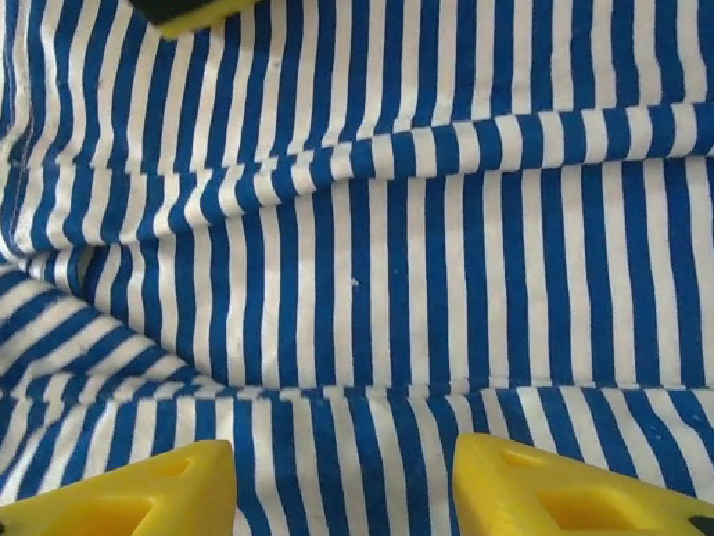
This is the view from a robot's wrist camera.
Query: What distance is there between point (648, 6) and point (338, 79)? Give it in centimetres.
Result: 7.9 centimetres.
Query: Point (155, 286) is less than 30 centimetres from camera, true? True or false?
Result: True.
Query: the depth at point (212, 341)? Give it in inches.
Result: 5.6 inches.
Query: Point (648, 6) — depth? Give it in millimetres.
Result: 134 millimetres.
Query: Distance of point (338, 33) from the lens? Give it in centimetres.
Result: 14.4 centimetres.
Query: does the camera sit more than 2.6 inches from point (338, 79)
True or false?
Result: True.
